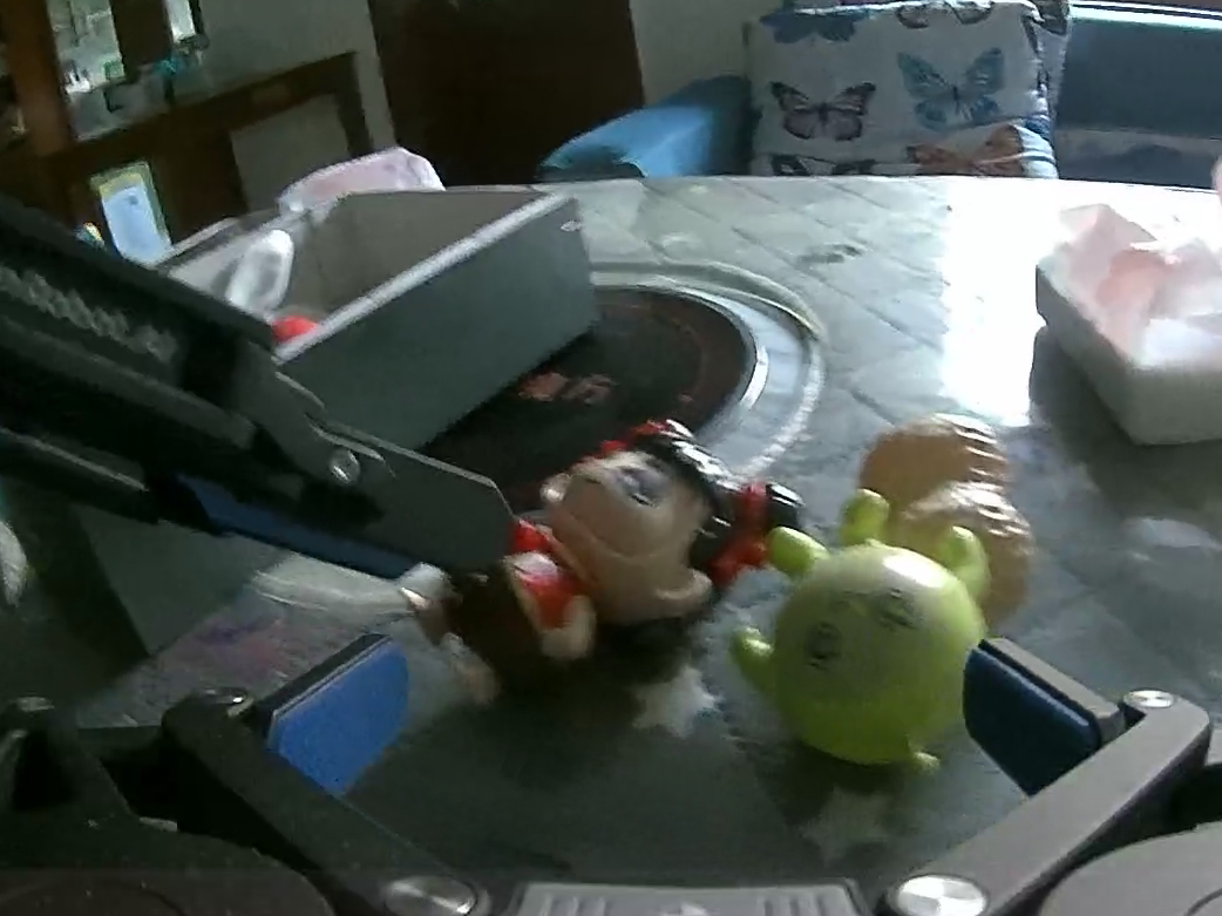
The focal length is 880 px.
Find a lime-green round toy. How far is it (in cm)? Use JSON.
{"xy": [875, 629], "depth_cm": 17.0}
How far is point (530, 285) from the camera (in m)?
0.399
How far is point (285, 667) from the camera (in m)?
0.247
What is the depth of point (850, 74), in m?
1.571
